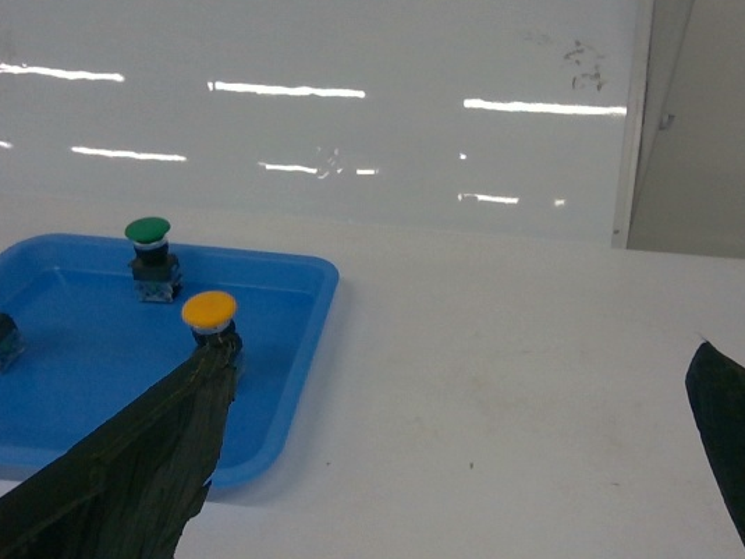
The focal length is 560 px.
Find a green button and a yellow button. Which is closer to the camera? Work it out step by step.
Green button: pixel (148, 230), depth ≈ 49.3 cm
Yellow button: pixel (210, 308), depth ≈ 40.7 cm
Depths: 40.7 < 49.3
Closer: yellow button
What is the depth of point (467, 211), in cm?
69.6
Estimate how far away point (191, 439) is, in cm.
8.4
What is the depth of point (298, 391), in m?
0.408
